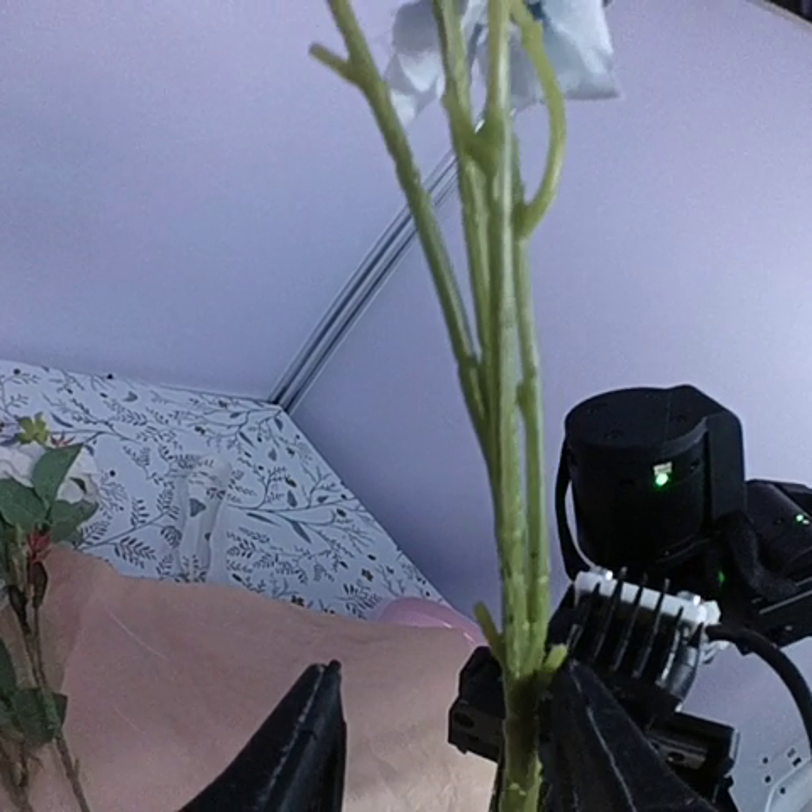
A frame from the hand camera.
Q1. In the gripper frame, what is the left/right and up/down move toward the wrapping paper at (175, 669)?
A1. Left 18.2 cm and down 21.7 cm

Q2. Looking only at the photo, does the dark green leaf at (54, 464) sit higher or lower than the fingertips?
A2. Higher

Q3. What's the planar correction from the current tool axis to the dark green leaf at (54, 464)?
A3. Left 26.9 cm and down 9.6 cm

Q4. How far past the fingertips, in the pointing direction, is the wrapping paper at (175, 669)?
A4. 15.5 cm

